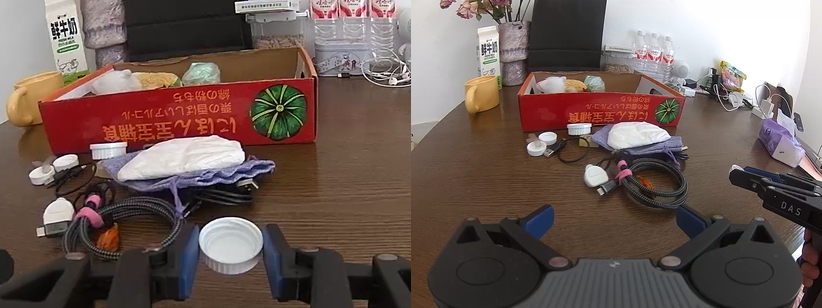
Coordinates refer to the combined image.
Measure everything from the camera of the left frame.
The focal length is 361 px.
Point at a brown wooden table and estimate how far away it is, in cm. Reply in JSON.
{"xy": [400, 209], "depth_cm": 24.7}
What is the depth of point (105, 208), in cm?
26.5
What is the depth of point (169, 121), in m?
0.382
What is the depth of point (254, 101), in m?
0.362
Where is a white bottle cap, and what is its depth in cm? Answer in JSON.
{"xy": [230, 246], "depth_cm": 12.1}
